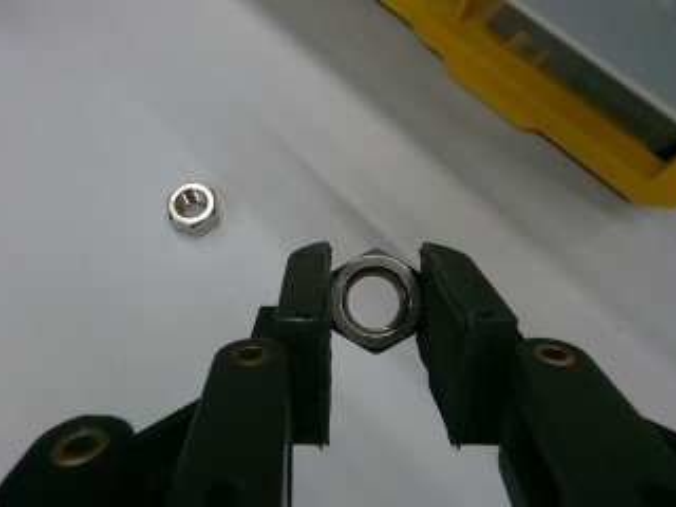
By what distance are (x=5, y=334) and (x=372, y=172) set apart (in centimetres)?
17.5

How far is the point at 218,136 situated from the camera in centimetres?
22.9

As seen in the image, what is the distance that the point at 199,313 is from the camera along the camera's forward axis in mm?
196

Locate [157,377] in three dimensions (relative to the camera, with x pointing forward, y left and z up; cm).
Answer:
(18.5, 7.3, -5.0)

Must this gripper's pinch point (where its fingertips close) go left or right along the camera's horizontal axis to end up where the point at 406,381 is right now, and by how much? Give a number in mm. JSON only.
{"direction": "right", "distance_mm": 20}

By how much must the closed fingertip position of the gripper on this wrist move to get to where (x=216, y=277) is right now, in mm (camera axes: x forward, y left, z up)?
(89, 62, -4)

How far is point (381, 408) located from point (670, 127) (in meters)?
0.172

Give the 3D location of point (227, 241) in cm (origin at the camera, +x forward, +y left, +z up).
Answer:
(20.8, 5.0, 0.5)

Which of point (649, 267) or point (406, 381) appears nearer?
point (406, 381)

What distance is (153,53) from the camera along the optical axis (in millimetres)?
246

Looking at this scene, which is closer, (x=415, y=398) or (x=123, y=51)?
(x=415, y=398)

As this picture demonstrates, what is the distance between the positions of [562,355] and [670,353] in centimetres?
17.1

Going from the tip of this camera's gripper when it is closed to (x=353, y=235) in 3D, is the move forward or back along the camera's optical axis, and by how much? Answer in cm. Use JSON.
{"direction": "forward", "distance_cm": 10.0}

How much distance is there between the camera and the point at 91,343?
7.42 inches

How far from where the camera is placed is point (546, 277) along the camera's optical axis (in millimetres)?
209

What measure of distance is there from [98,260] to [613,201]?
0.245 metres

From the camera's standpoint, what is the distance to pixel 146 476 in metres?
0.061

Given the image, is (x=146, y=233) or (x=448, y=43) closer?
(x=146, y=233)

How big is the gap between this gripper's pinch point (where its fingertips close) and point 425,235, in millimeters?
109

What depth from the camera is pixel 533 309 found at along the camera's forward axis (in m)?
0.203

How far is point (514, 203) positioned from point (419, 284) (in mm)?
153

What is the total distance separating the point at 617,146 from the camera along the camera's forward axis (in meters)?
0.208

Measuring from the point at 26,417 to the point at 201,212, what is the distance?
0.108 m

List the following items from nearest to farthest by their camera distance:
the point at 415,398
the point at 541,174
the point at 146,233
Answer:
1. the point at 415,398
2. the point at 146,233
3. the point at 541,174

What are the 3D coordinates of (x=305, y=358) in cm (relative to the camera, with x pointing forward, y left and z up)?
(7.1, 0.5, -1.6)

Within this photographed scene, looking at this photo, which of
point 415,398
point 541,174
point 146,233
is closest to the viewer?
point 415,398

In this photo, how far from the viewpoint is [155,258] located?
204 mm
